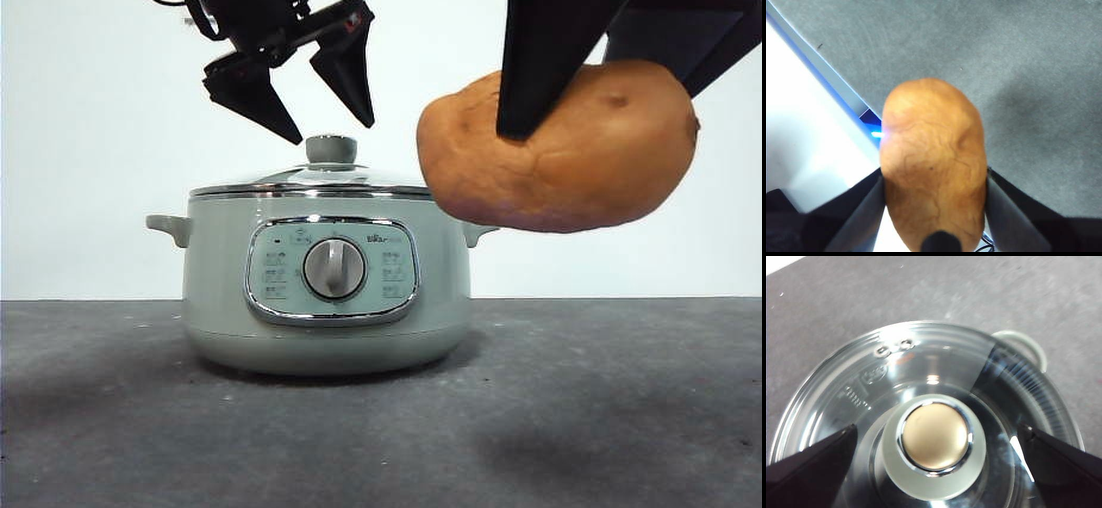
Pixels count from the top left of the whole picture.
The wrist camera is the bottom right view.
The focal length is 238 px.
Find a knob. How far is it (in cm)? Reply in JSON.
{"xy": [934, 437], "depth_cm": 13.9}
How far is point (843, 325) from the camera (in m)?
0.399
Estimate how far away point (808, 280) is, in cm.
43.6
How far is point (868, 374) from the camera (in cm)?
22.8
